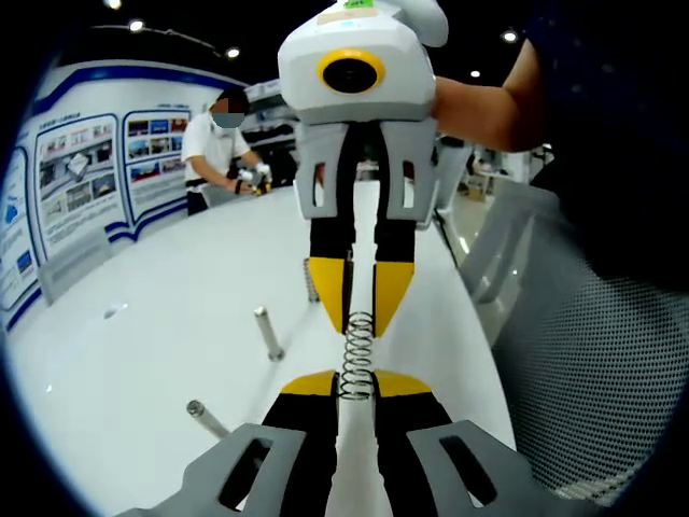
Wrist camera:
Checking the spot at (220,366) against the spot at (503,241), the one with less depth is the spot at (220,366).
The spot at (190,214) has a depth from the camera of 125 centimeters.
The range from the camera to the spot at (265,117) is 262 centimeters.
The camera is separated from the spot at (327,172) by 12 centimeters.
